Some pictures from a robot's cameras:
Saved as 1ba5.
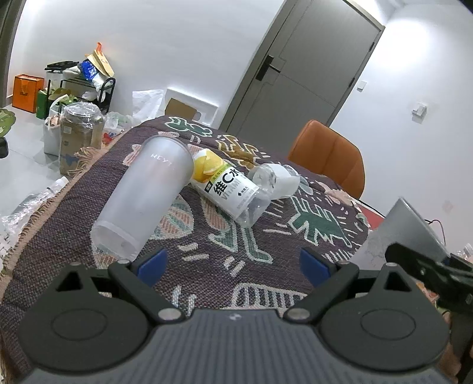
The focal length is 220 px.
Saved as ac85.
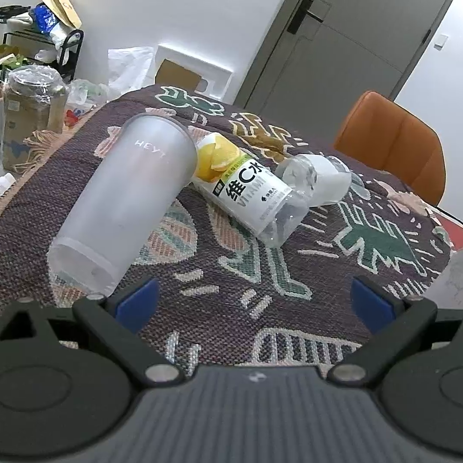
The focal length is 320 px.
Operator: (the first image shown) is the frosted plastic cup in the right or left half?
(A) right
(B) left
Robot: (B) left
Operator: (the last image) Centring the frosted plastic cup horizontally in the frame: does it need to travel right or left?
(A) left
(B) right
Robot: (B) right
